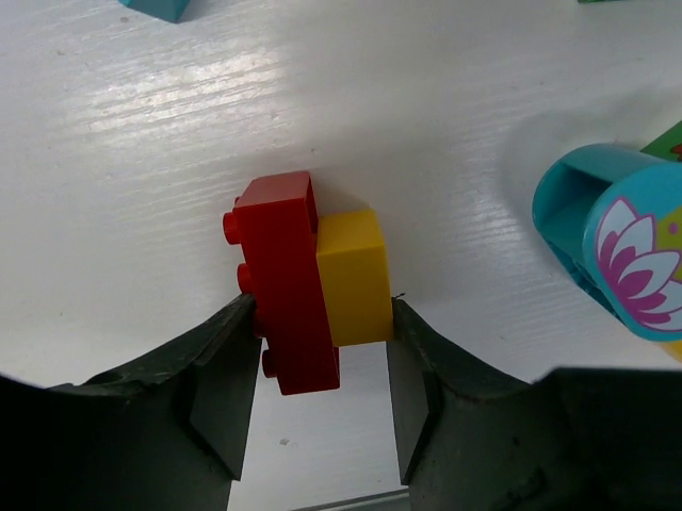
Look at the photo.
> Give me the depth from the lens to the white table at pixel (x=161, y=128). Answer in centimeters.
around 13.0 cm
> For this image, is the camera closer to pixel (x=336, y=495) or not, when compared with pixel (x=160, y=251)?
no
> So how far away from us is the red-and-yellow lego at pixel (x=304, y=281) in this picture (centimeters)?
around 11.9 cm
